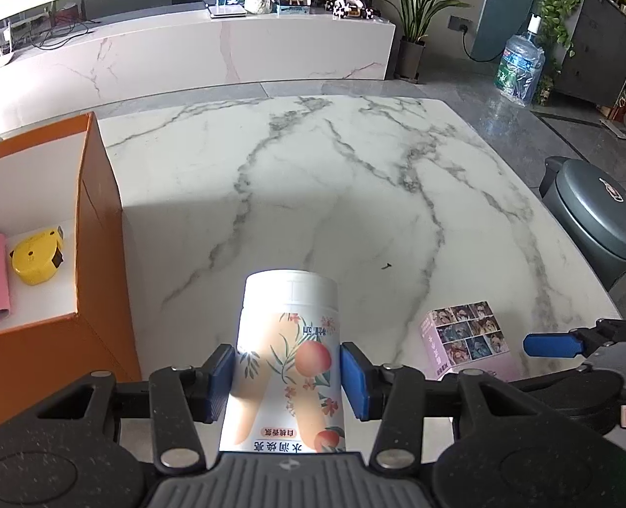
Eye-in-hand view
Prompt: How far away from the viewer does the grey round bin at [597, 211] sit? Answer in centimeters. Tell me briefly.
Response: Depth: 48.9cm.

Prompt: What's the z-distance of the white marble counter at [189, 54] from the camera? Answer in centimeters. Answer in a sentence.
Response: I'd say 124.4cm.

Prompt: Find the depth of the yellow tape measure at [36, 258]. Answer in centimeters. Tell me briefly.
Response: 25.9cm or so.

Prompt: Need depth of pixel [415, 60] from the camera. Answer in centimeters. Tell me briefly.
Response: Depth: 159.7cm.

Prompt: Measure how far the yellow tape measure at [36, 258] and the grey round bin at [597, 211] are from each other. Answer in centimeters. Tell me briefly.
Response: Approximately 77.6cm.

